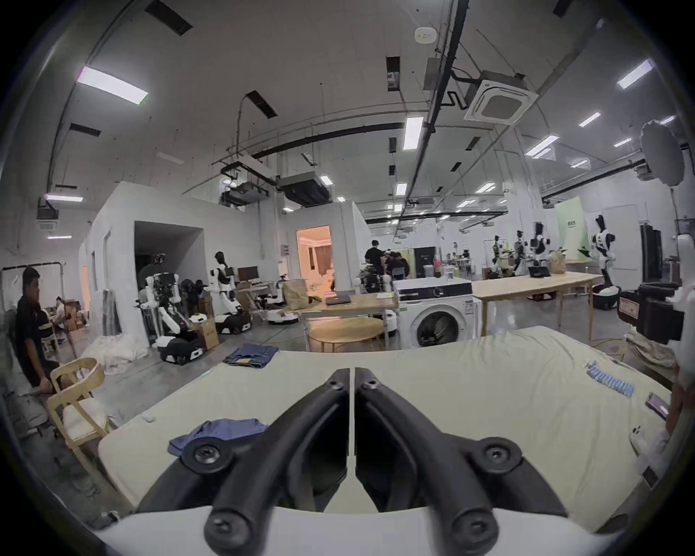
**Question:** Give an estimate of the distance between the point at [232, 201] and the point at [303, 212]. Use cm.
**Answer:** 230 centimeters

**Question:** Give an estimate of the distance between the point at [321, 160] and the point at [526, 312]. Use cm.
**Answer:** 771 centimeters

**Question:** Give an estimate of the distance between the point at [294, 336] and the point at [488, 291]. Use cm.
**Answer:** 274 centimeters

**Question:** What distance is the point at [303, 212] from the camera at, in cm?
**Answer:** 643 centimeters

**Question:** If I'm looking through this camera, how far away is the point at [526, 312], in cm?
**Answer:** 261 centimeters

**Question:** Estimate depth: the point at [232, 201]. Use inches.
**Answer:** 205 inches

